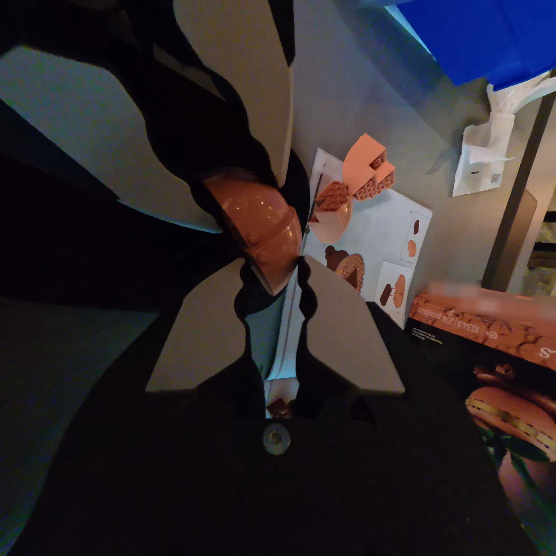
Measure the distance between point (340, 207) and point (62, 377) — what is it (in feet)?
0.634

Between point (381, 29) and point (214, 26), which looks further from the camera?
point (381, 29)

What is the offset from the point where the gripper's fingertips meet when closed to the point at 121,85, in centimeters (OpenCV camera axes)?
(-4.3, -4.3, -7.8)

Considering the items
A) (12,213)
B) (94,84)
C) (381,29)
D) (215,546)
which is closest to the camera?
(215,546)

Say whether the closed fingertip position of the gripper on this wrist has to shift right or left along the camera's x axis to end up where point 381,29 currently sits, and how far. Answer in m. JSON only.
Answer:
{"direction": "right", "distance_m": 0.084}

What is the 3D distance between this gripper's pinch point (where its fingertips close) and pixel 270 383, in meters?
0.122

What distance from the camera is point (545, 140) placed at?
1.270 feet

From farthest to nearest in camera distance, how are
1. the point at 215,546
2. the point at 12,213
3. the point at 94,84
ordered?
the point at 12,213
the point at 94,84
the point at 215,546

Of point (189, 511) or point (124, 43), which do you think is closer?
point (189, 511)

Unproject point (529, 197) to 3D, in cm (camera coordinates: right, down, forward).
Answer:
(44.0, -14.1, 40.8)

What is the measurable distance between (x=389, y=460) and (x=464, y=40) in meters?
0.293

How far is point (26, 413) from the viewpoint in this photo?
127 millimetres

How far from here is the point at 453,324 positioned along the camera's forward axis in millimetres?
255

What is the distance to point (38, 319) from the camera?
0.121 m

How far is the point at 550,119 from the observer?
0.379 meters

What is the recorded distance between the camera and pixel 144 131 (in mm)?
76

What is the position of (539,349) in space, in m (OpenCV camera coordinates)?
(0.225, 0.061, 0.200)

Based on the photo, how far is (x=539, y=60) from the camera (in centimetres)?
18.2

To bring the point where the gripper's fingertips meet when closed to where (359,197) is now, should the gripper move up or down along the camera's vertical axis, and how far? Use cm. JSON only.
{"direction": "up", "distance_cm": 5.6}

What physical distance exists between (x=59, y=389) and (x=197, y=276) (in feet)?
0.322

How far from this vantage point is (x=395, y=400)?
0.198ft

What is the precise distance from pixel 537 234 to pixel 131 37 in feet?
2.254

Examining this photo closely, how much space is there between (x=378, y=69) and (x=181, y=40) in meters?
0.196

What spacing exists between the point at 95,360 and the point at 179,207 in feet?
0.357

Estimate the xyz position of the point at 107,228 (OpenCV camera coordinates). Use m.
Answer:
(-0.084, -0.024, 0.115)

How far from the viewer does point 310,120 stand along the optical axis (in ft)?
0.565

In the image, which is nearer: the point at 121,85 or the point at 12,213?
the point at 121,85
